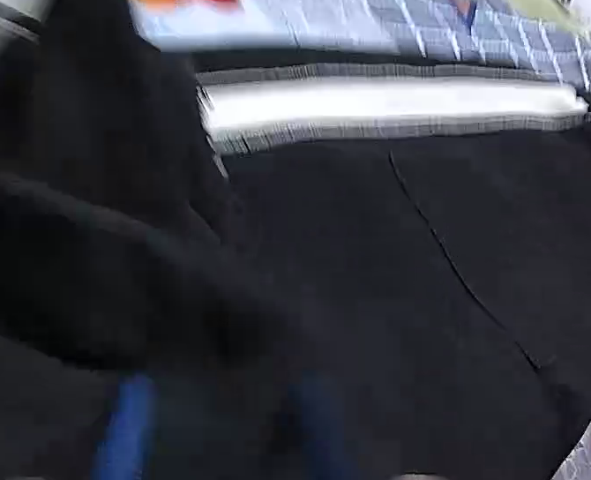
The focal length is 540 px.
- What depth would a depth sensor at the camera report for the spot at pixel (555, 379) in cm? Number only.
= 27.1
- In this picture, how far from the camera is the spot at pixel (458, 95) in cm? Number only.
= 38.4
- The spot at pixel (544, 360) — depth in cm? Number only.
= 27.7
